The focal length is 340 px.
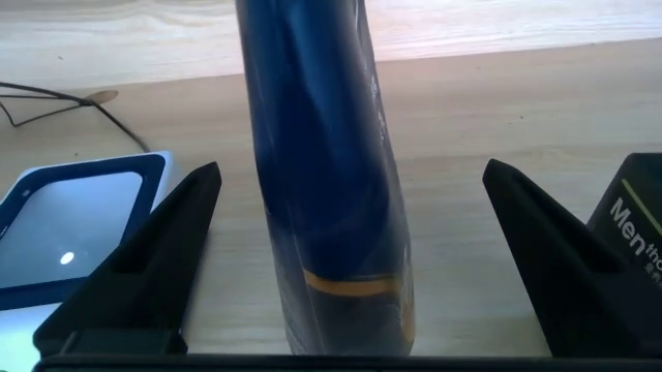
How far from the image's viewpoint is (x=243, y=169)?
0.29 m

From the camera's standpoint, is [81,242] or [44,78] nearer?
[81,242]

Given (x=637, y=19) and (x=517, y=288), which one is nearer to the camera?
(x=517, y=288)

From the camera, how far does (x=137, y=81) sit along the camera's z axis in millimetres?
466

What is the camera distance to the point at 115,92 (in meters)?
0.45

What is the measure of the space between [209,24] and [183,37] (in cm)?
4.0

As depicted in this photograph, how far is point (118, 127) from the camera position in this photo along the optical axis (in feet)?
1.25

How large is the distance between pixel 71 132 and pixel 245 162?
0.23 metres

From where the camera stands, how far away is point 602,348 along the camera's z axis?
0.07 m

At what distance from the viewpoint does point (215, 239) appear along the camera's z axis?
0.24 meters

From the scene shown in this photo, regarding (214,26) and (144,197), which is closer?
(144,197)

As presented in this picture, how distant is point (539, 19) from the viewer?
0.39 m

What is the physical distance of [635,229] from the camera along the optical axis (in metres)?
0.12

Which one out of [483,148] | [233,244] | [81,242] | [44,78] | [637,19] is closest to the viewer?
[81,242]

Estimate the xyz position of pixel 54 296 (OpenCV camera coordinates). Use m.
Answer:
(-0.116, 0.046, 0.141)

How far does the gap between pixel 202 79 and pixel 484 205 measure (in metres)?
0.39

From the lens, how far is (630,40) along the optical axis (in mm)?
408

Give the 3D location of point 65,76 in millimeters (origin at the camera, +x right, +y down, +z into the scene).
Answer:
(-364, -152, 461)

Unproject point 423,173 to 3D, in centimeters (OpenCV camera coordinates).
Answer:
(7.7, -1.1, 27.3)

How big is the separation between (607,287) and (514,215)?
3.4 cm

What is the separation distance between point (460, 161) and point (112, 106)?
1.348ft

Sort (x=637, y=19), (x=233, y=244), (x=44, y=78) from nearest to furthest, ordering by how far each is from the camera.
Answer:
(x=233, y=244), (x=637, y=19), (x=44, y=78)
